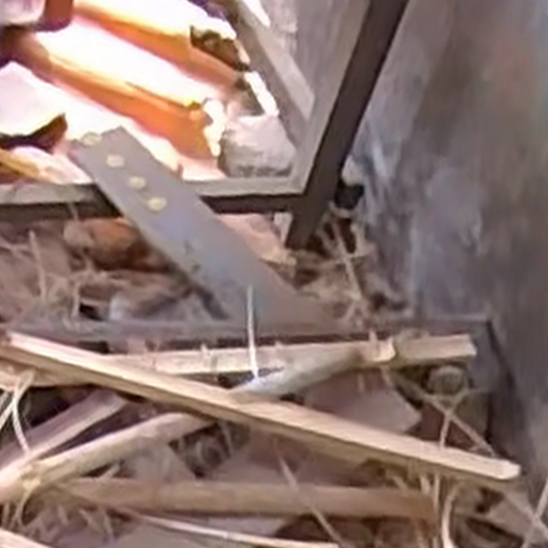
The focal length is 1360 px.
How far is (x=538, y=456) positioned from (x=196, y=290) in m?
0.31

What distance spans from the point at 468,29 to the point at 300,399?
338mm

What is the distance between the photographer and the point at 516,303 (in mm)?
1128

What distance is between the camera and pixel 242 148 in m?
1.36

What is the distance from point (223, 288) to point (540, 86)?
306 mm

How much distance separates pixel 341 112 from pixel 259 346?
23.3 cm

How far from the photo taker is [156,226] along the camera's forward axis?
1.22m

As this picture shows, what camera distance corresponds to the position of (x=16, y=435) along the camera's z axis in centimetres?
99.9

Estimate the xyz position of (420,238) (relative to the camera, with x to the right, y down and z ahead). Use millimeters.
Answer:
(130, -32, 1233)

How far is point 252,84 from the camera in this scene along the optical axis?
1.41 m

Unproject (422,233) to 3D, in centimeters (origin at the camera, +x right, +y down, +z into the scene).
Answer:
(13.1, -3.7, 122.9)

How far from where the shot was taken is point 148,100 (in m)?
1.40

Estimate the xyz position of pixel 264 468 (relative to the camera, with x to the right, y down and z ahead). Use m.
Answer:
(-0.008, 0.147, 1.051)

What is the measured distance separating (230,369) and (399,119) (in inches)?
12.31

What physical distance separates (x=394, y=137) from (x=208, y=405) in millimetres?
359

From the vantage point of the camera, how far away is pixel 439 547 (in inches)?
41.18

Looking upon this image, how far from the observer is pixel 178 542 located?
1.00 meters

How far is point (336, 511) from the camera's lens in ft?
3.47
